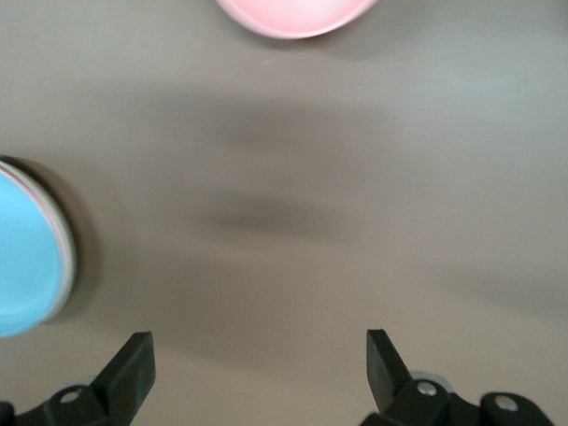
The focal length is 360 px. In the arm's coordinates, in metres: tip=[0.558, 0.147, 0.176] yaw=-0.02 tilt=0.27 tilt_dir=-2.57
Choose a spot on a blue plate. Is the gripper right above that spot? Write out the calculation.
Blue plate: pixel (13, 258)
Going straight down, the gripper lands at: (315, 218)
Offset right in the picture ≈ -0.328 m
Offset up in the picture ≈ -0.058 m
Picture right, in the arm's axes = (cos(yaw), sin(yaw)) = (cos(-0.02), sin(-0.02)) = (1.000, -0.020)
Picture up, in the arm's axes = (-sin(yaw), cos(yaw)) = (0.020, 1.000)
Move = offset right * picture right + offset up * picture up = -0.328 * (1.000, -0.020) + (-0.058) * (0.020, 1.000) = (-0.329, -0.051) m
New position = tip + move = (0.558, 0.147) + (-0.329, -0.051) = (0.229, 0.096) m
Length of the move = sqrt((-0.329)^2 + (-0.051)^2) = 0.333 m
Lined up (within 0.02 m)? 0.333 >= 0.02, so no
